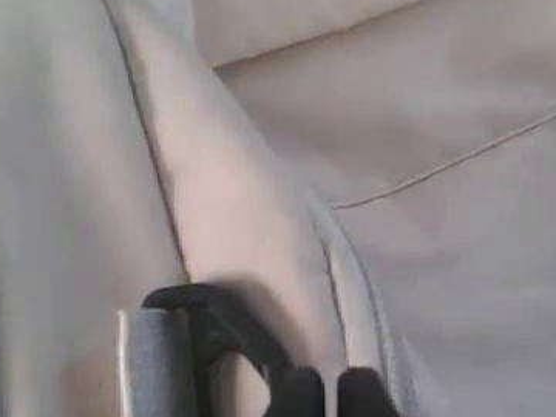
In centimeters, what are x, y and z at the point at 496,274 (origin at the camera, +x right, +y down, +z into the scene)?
(8.5, 2.6, 29.3)

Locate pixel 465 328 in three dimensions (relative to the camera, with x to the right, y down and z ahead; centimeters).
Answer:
(7.1, 4.5, 28.5)

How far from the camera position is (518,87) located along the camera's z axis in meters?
0.31

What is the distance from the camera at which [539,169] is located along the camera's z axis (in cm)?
30.5

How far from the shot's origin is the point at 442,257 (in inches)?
11.48

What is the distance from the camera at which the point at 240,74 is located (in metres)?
0.30

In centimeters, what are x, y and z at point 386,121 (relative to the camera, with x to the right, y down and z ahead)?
(4.4, -3.5, 30.4)

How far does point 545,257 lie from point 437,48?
0.314 ft

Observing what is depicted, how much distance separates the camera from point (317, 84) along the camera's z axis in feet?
1.00

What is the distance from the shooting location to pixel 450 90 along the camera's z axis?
0.31 meters

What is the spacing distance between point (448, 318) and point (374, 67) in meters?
0.10

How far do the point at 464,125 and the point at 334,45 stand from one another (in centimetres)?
6.2

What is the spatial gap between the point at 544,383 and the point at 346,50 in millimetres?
152

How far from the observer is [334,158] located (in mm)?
298

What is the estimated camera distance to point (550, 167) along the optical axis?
0.31 m

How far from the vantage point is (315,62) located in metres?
0.31

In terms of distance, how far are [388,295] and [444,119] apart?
0.08m

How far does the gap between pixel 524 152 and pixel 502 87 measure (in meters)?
0.03
